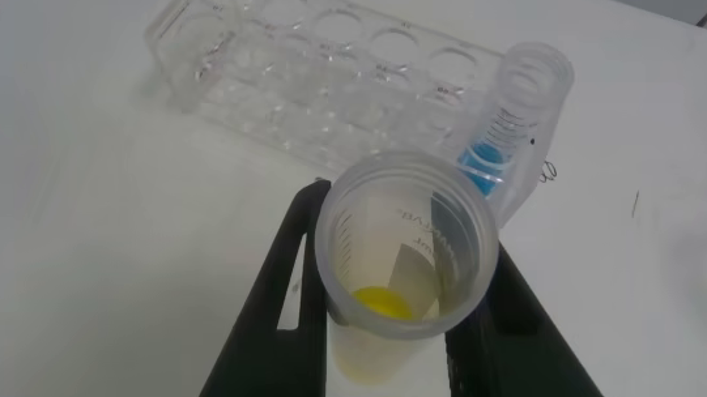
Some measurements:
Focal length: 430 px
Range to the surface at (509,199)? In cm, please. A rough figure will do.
29 centimetres
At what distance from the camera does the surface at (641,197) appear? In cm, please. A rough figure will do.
29 centimetres
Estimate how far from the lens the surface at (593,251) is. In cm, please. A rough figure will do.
28 centimetres
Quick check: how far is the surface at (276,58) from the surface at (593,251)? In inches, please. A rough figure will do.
10 inches
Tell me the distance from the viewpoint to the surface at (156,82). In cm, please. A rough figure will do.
32 centimetres
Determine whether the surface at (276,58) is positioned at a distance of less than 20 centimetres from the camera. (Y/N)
N
